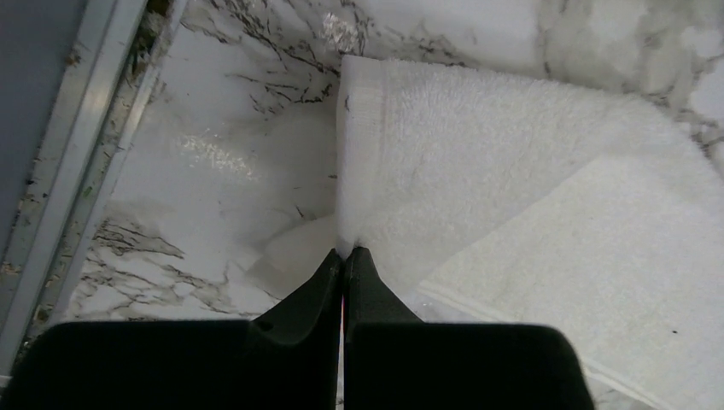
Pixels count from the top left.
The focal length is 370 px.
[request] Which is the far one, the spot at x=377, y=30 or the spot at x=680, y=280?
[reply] the spot at x=680, y=280
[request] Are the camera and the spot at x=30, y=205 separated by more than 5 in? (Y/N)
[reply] Y
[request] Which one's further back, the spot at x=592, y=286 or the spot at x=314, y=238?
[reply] the spot at x=592, y=286
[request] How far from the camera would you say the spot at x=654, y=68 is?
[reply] 7.6 in
